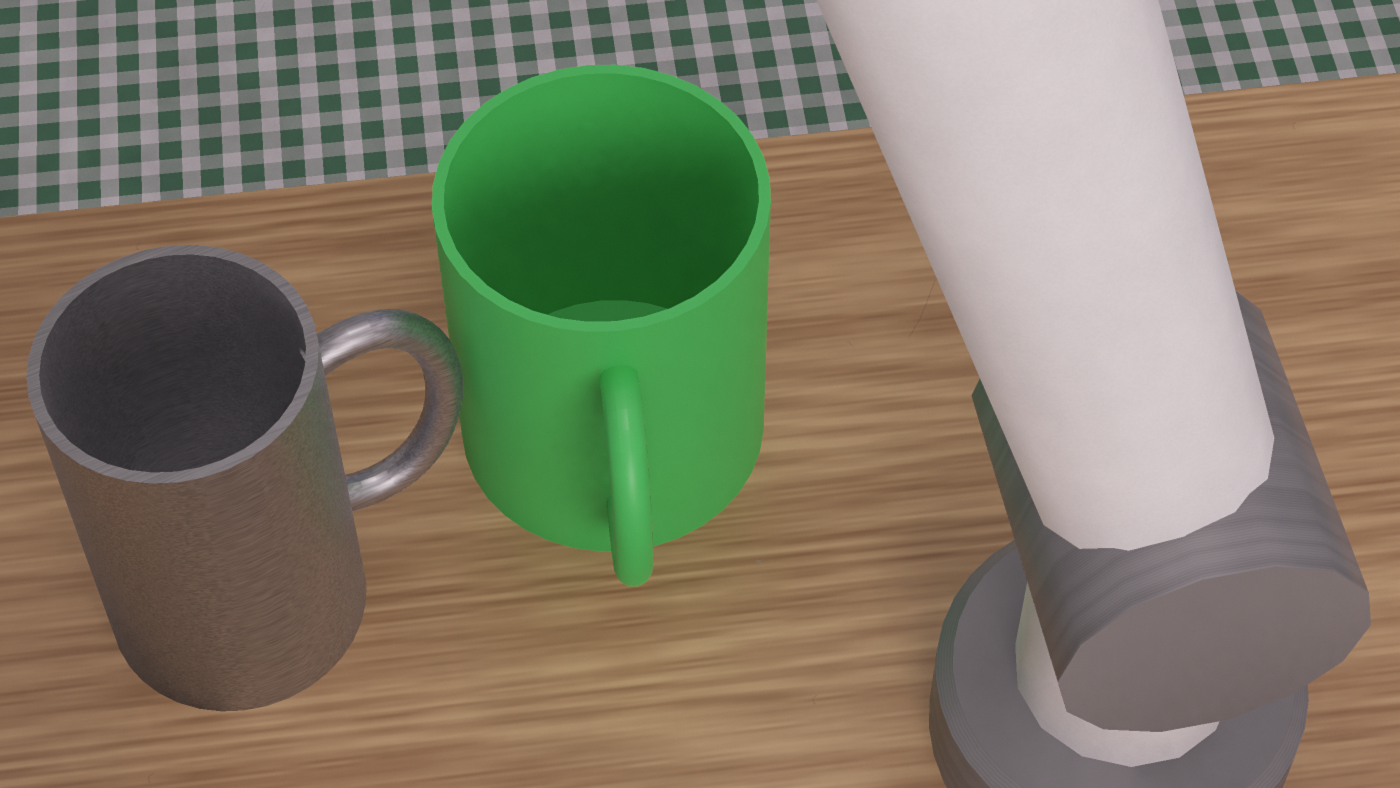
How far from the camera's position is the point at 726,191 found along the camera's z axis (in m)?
0.737

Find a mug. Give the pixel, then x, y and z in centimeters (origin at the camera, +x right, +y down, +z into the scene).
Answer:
[248, 526], at (-10.8, 3.2, 66.5)

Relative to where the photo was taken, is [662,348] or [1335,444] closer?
[662,348]

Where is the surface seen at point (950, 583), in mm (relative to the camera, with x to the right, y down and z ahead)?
(68, 52, 756)

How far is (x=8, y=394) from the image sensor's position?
0.791 meters

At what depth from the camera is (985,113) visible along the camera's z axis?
46.1 cm

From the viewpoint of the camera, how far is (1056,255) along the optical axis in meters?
0.498

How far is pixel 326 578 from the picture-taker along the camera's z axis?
71.0 centimetres

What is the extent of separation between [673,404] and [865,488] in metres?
0.087

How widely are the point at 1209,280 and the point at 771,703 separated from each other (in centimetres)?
24.0

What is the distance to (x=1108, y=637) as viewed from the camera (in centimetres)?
60.0

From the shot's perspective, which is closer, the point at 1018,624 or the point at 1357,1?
the point at 1018,624

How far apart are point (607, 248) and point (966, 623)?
157 millimetres

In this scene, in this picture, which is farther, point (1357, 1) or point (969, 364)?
point (1357, 1)

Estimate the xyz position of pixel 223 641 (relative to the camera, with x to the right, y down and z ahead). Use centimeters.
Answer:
(-12.1, 6.3, 70.3)

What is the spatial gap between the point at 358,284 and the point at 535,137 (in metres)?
0.102

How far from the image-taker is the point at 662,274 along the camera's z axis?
0.790m

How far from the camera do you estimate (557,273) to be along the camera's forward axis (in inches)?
31.03
